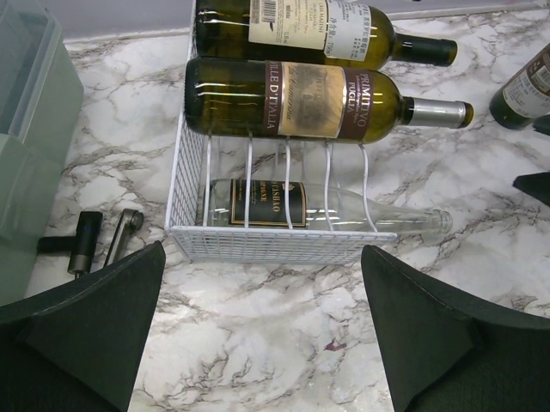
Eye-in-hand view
Operator: Were the wrist camera rolled upside down about its lens axis, would the wine bottle @ 259,99 show up to the right or left of the dark bottle @ 522,100?
Robot: right
Operator: From the camera's view, is the claim 'the wine bottle @ 259,99 is not left of the dark bottle @ 522,100' mistaken?
Robot: yes
Operator: With equal real widths, which would appear wider in the image: the dark bottle @ 522,100 or the wine bottle @ 259,99?
Robot: the wine bottle
Operator: Suppose we store range-from-camera for the wine bottle @ 259,99 and the dark bottle @ 522,100. Which gets the maximum of the two ranges, the dark bottle @ 522,100 or the wine bottle @ 259,99?
Robot: the dark bottle
